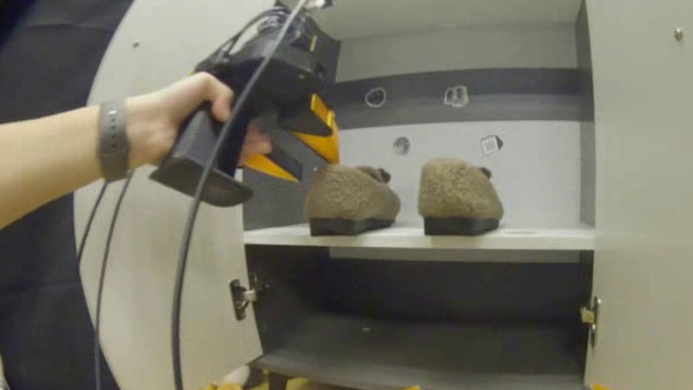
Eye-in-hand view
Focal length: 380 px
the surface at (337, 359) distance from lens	46.3 cm
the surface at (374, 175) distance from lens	48.5 cm
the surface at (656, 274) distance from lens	14.8 cm
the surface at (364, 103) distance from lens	74.1 cm
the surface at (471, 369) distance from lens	38.3 cm
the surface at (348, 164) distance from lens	75.6 cm
